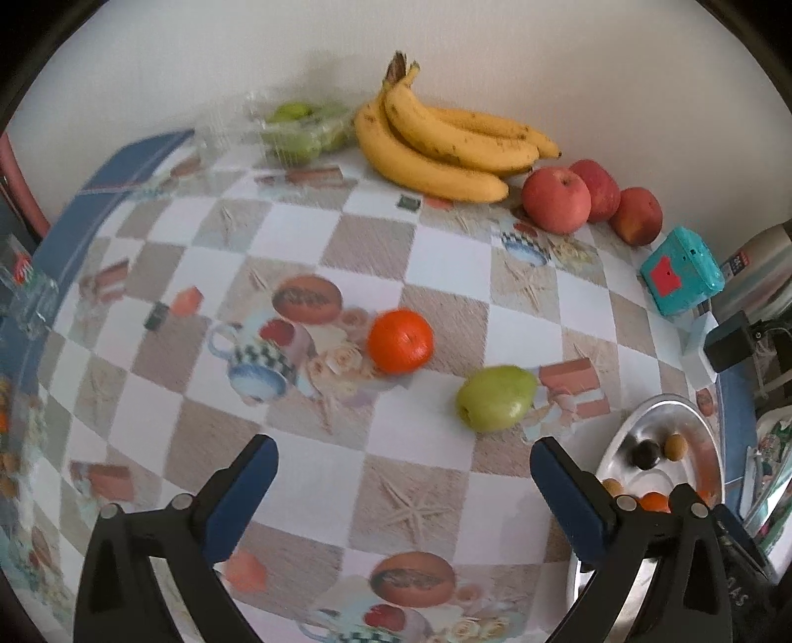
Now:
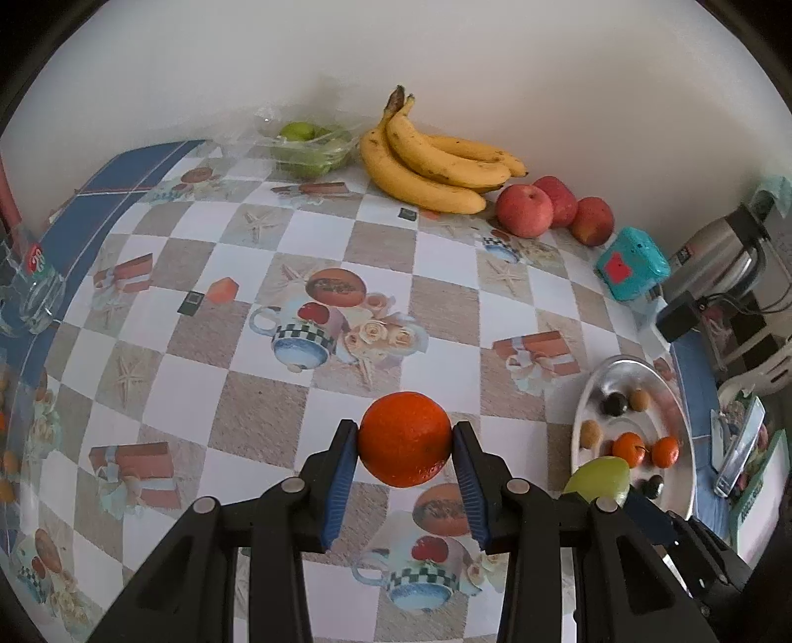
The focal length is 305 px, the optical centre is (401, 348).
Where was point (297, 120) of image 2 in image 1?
[291, 101]
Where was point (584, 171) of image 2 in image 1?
[628, 156]
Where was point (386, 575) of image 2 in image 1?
[333, 635]
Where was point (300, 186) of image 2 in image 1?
[286, 174]
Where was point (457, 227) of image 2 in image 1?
[470, 219]
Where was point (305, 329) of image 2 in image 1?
[264, 353]
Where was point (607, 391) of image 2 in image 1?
[639, 437]
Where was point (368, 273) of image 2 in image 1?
[347, 281]
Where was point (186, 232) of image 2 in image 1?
[161, 234]
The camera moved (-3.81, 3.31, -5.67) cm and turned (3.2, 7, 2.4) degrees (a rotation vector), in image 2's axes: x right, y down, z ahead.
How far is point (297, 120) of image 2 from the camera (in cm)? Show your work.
In image 1: (291, 101)
Lens distortion: too large to triangulate
Depth: about 34.0 cm
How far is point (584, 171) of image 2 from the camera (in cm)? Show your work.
In image 1: (628, 156)
Lens distortion: too large to triangulate
Depth: about 36.8 cm
